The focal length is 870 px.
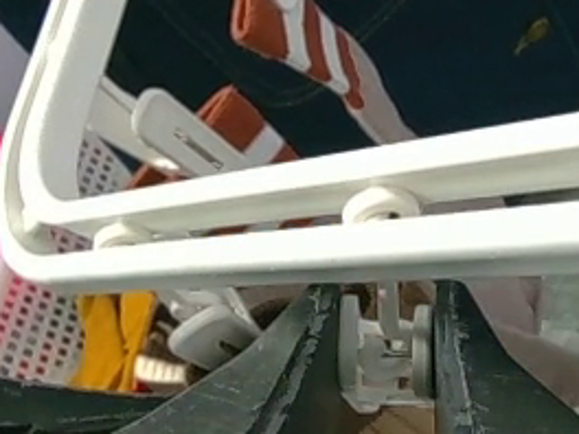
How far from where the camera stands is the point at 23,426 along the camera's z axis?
0.190 meters

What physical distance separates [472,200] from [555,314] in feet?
1.521

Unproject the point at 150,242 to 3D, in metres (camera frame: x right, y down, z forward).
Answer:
(-0.027, 0.005, 0.176)

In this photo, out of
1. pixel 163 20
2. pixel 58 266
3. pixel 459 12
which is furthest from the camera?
pixel 459 12

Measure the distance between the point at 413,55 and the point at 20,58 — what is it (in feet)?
2.391

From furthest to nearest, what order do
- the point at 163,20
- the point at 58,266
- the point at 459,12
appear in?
the point at 459,12
the point at 163,20
the point at 58,266

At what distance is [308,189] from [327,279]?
0.017m

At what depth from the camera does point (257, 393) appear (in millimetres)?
96

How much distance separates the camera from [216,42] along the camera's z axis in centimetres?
42.6

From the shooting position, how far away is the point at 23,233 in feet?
0.663

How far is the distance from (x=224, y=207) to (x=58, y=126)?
74 mm

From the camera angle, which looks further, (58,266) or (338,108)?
(338,108)

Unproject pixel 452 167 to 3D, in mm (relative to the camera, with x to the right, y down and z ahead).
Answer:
(24, -7, 124)

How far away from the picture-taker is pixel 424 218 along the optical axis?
0.408 ft

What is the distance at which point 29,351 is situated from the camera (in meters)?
0.738

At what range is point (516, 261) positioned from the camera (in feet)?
0.370

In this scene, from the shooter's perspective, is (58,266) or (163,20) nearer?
(58,266)

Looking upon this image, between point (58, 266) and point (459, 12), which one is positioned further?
point (459, 12)

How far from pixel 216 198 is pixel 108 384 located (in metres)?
0.580

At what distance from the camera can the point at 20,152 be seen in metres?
0.214

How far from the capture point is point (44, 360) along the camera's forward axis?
74.5 centimetres

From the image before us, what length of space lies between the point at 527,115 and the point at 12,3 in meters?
0.332

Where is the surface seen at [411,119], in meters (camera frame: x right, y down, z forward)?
(0.074, -0.059, 0.518)
